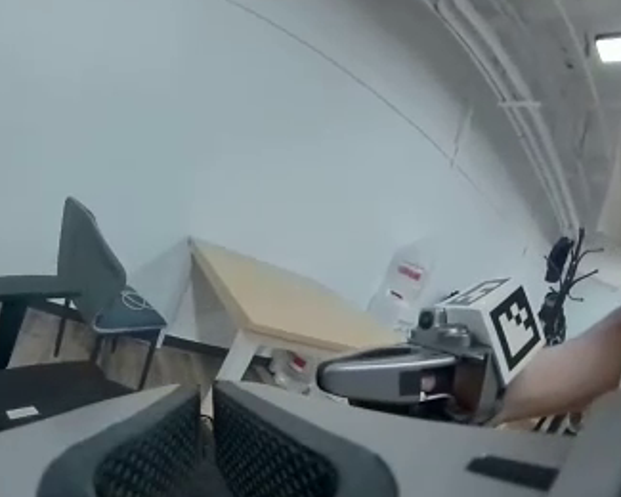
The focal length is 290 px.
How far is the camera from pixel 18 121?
0.866 m

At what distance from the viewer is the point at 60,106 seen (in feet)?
3.204

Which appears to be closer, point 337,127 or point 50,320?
point 50,320

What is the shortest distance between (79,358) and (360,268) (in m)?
2.002

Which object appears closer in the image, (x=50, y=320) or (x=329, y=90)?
(x=50, y=320)

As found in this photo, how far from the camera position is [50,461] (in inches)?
1.63

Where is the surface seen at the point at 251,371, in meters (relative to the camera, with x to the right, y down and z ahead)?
(-0.377, 0.882, 1.957)

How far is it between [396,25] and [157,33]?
1.787 meters

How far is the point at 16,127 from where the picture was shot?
0.866 m

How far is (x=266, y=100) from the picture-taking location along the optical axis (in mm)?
1594

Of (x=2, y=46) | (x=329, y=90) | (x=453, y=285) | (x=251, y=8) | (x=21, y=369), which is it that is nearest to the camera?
(x=21, y=369)

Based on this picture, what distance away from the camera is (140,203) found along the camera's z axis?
135.1 cm

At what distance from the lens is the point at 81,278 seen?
0.787m

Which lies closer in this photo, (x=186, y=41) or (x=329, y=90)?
(x=186, y=41)

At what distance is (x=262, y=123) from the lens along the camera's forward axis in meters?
1.618

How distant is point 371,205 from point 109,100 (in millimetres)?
1874

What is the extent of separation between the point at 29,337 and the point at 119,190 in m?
0.939

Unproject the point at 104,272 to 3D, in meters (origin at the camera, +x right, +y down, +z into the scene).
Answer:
(-0.644, 0.086, 0.754)

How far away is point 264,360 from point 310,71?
6.626ft

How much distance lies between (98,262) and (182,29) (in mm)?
1353

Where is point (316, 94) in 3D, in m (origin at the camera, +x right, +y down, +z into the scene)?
(0.084, -0.972, 1.762)

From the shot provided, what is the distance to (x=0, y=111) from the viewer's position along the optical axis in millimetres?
794

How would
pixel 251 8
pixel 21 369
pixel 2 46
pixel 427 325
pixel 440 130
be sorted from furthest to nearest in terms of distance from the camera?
1. pixel 440 130
2. pixel 251 8
3. pixel 2 46
4. pixel 21 369
5. pixel 427 325
